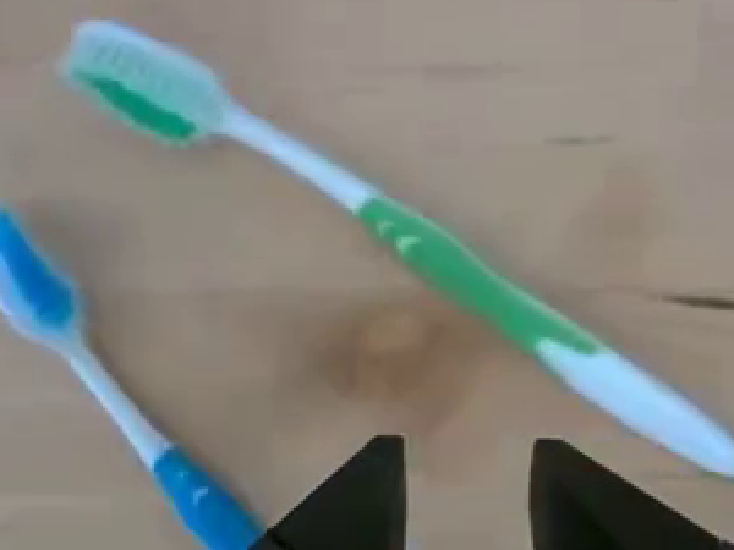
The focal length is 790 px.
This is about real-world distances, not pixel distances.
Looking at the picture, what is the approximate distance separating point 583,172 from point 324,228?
0.060 m

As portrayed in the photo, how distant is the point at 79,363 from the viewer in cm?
17.5

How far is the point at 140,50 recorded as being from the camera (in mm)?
170

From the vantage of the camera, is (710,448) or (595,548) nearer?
(595,548)

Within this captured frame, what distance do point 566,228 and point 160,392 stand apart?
0.328ft

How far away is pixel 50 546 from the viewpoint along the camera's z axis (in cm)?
18.2

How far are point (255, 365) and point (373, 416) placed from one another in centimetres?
3.0

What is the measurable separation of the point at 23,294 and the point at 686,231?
0.147 m

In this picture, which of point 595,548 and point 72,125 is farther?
point 72,125

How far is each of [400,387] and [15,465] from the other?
0.089m

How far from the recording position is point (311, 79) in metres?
0.174

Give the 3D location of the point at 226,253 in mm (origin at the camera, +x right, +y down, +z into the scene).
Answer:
(-31, -5, 177)

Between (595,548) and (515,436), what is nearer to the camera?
(595,548)

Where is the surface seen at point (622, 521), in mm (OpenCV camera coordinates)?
(25, 25, 76)

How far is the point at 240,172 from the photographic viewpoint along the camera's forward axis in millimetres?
175

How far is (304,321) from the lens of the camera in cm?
18.0

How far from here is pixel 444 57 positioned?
17.5cm

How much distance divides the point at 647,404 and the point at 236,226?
10.5 centimetres

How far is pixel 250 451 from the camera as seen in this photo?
18.3 centimetres

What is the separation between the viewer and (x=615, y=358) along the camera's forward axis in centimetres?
18.4

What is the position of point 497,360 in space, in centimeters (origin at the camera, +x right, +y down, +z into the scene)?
(3.1, 2.0, 18.4)
